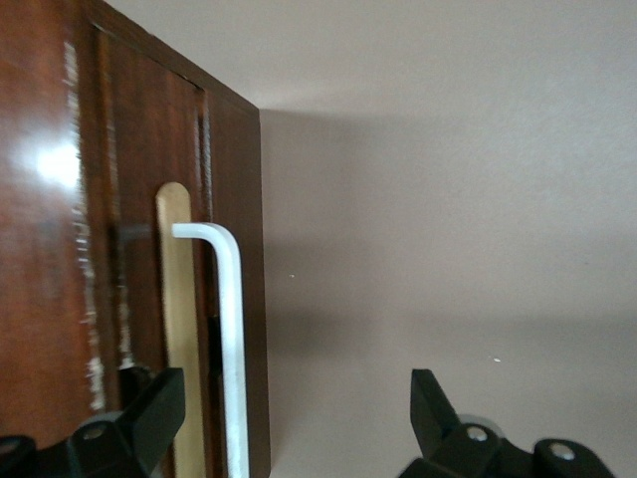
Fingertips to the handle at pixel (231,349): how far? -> about 51 millimetres
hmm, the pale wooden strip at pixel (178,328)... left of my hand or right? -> left
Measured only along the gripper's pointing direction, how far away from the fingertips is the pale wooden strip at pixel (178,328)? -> about 35 millimetres
